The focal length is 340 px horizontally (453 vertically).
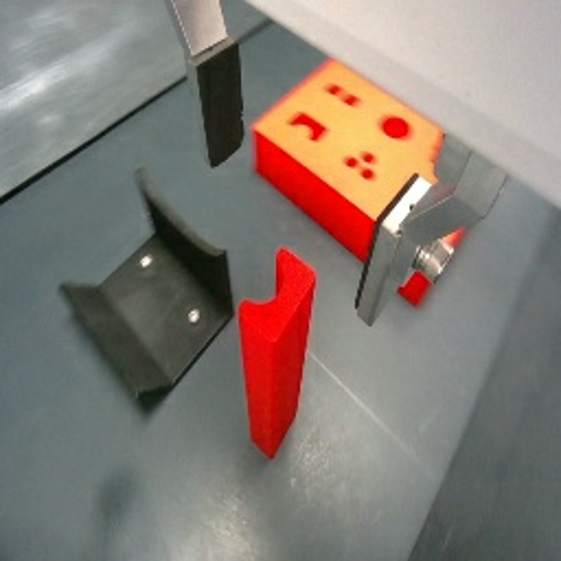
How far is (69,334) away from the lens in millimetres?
328

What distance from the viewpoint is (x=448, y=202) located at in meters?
0.09

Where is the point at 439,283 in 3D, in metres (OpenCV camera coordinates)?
(0.173, 0.003, 0.357)

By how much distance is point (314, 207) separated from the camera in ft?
1.25

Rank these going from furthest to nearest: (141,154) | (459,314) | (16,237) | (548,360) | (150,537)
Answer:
(141,154)
(16,237)
(459,314)
(548,360)
(150,537)

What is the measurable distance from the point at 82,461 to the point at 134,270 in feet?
0.47

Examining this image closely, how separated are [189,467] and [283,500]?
0.08m

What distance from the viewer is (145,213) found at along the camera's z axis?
1.308 feet

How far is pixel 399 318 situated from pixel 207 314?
0.621 feet

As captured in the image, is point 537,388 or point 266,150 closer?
point 537,388

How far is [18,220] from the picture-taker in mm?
393

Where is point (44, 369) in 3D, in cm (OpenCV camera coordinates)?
(-21.0, 6.1, 31.1)

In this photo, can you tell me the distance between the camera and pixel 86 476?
0.27 meters

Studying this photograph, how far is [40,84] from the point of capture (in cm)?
42.2

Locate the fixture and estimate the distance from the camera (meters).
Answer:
(156, 307), 0.333 meters

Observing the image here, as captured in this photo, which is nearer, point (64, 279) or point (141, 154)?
point (64, 279)

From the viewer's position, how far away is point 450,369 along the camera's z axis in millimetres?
314

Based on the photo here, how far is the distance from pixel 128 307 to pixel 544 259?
0.43m

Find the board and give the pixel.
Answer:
[351, 154]
